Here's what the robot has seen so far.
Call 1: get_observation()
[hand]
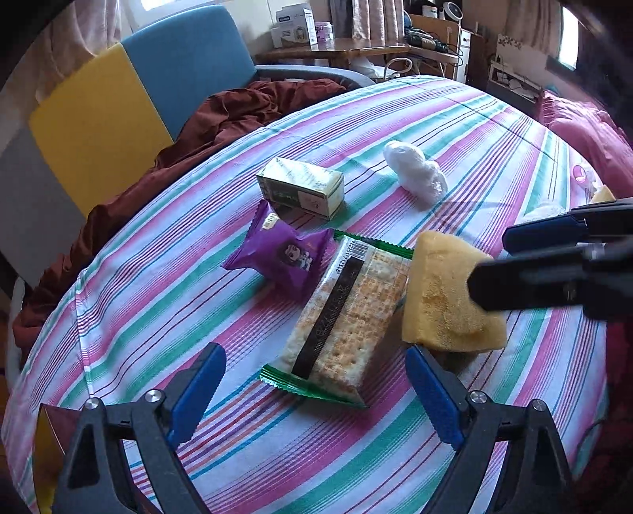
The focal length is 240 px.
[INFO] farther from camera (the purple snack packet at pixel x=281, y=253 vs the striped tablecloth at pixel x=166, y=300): The striped tablecloth
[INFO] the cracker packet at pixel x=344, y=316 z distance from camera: 5.2 inches
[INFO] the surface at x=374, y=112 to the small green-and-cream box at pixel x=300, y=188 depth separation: 4.6 inches
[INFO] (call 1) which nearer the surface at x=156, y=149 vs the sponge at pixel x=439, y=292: The sponge at pixel x=439, y=292
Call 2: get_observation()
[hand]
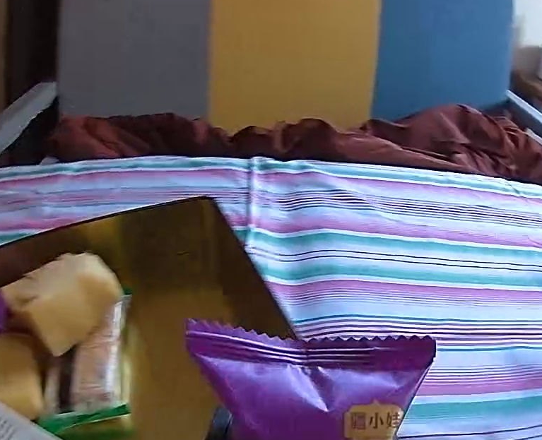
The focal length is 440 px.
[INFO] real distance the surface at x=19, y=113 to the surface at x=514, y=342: 36.4 inches
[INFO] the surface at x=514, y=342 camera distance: 11.5 inches
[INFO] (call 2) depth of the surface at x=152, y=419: 9.1 inches
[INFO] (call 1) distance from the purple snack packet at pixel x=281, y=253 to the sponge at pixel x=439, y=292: 3.8 inches
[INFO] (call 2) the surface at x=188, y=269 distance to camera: 13.5 inches
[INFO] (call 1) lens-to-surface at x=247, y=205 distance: 8.6 inches
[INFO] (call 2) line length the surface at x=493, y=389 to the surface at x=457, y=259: 5.9 inches
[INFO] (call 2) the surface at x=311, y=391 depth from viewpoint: 3.3 inches
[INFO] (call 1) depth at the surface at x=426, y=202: 7.7 inches
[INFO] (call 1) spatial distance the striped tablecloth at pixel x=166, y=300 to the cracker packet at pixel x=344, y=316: 5.8 inches
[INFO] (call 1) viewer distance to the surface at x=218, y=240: 7.8 inches
